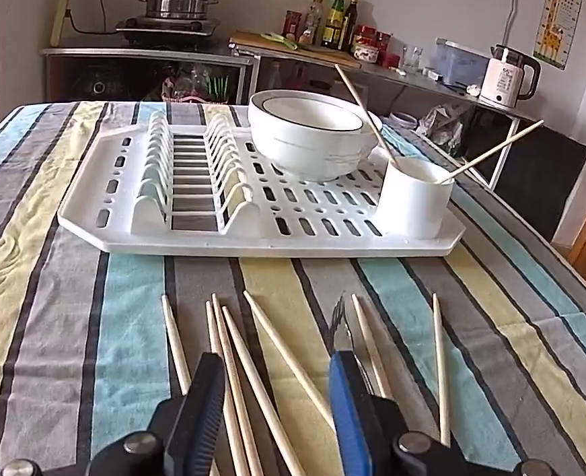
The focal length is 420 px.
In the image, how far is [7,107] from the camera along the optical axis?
1.011m

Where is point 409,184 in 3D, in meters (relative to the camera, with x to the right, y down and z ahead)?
(0.106, -0.049, 0.365)

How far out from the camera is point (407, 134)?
2.471 feet

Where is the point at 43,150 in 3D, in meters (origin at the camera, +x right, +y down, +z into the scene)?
(-0.304, -0.111, 0.434)

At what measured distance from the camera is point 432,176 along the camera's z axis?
408 millimetres

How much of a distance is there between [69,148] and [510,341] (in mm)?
519

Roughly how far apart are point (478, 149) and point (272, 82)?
0.961 metres

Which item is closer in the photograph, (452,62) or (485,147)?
(452,62)

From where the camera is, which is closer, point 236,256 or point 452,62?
point 236,256

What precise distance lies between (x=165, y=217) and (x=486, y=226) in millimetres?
382

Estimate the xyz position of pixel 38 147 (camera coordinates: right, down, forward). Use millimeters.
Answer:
(-318, -118, 442)

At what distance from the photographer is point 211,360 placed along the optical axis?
112 millimetres

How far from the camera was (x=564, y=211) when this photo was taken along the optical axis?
1896 millimetres

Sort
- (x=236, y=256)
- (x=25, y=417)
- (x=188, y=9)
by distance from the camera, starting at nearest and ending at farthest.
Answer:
(x=25, y=417) → (x=236, y=256) → (x=188, y=9)

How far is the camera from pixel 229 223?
1.089 ft

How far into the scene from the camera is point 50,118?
0.524m

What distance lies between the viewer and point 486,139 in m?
1.697

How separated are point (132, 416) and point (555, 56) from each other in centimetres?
228.6

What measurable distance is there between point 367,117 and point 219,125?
0.182 m

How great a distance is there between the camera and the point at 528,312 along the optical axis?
346mm

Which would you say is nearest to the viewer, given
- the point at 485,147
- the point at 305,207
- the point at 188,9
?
the point at 305,207

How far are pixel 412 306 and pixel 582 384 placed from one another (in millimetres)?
173
